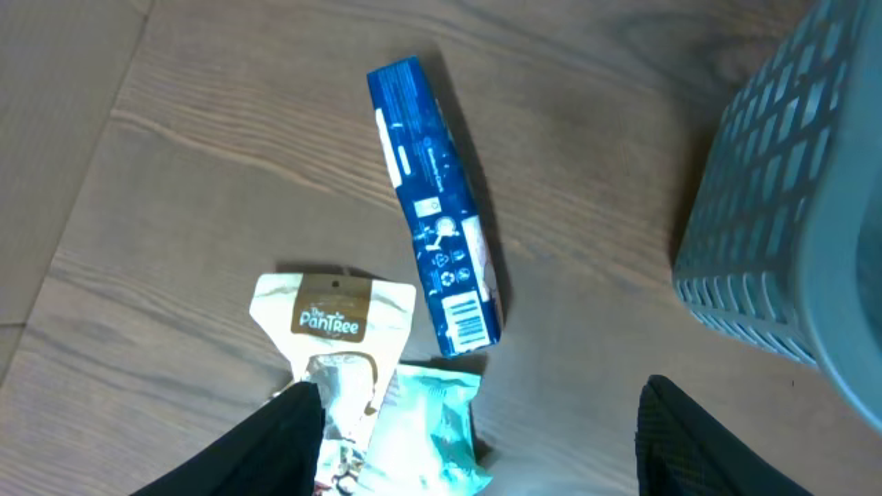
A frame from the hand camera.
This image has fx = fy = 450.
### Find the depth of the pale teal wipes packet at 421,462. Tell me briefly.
Close to 40 cm.

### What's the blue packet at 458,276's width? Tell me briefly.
About 6 cm across.

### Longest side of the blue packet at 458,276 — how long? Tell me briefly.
It comes to about 26 cm.

